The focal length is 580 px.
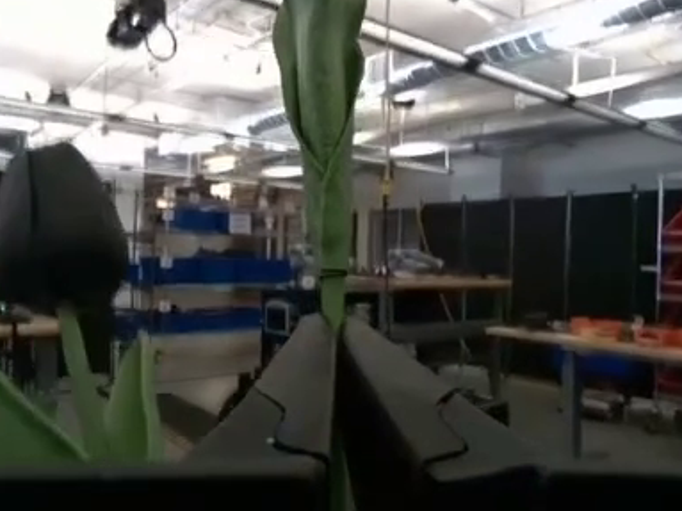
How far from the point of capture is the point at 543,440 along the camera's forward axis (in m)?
3.603

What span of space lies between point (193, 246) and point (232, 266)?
1.323 ft

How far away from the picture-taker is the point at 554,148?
538.0 cm

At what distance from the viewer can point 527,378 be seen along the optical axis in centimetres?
522.7

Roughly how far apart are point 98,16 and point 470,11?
2550mm

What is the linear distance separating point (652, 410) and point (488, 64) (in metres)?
2.772

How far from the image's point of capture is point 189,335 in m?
5.038

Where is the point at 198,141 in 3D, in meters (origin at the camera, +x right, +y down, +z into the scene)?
(-1.317, -1.047, 5.198)

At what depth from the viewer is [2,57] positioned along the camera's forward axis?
13.933 feet

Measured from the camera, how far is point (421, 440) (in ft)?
0.215

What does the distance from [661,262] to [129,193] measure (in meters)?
4.195

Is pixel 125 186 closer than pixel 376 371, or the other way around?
pixel 376 371

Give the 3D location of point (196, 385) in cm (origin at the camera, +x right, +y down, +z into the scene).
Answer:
(-121.3, 108.5, 474.2)

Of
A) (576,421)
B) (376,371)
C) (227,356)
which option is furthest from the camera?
(227,356)

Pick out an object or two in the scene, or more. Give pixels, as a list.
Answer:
- dark tulip (50,228)

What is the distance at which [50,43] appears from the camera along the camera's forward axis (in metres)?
4.120

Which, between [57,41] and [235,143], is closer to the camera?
[57,41]

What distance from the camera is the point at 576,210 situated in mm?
4896
